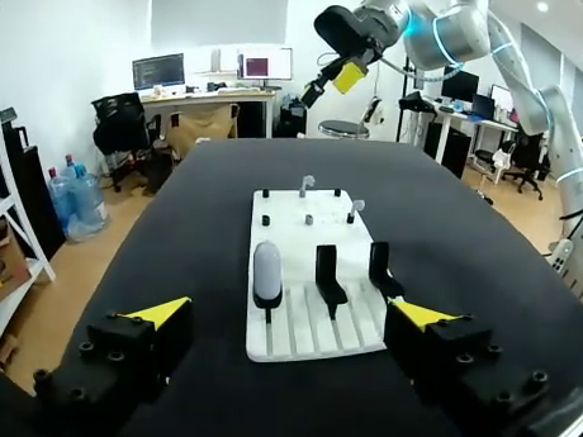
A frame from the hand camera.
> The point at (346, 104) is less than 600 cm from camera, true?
yes
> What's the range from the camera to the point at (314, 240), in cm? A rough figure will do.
around 34 cm
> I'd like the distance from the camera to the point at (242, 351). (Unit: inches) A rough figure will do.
around 8 in
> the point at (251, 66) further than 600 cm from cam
no
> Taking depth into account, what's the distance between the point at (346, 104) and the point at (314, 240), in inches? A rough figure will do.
around 112 in
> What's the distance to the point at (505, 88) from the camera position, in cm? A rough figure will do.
around 251 cm
